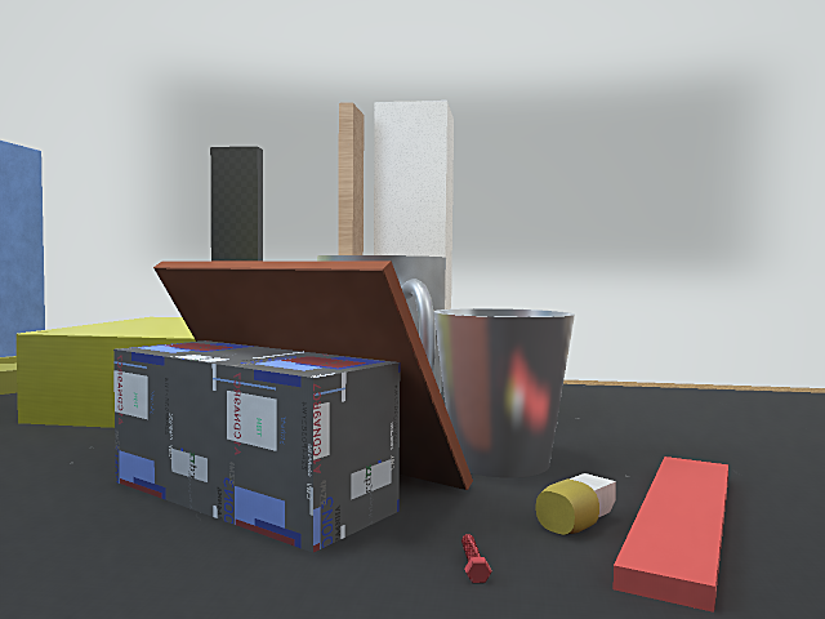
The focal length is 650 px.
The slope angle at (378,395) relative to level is 90°.
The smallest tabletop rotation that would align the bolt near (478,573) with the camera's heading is 3°.
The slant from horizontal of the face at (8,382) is 90°.
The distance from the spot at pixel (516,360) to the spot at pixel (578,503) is 85 millimeters.
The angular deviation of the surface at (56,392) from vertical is 0°.
